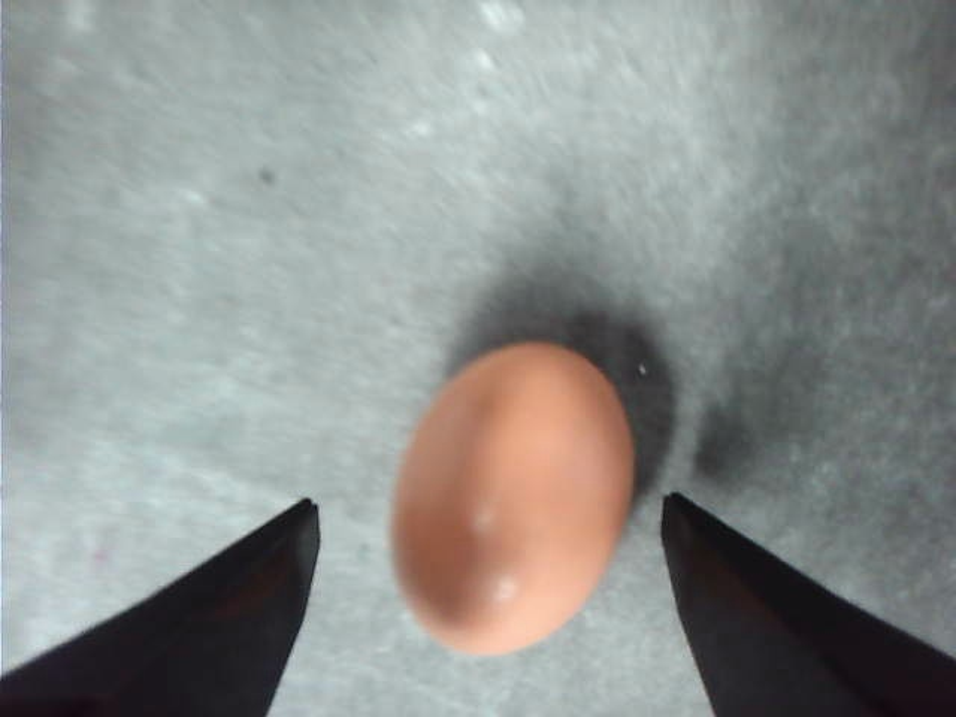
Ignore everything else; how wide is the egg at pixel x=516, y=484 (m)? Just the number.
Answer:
0.041
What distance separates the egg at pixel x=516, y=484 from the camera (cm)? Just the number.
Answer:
11.2
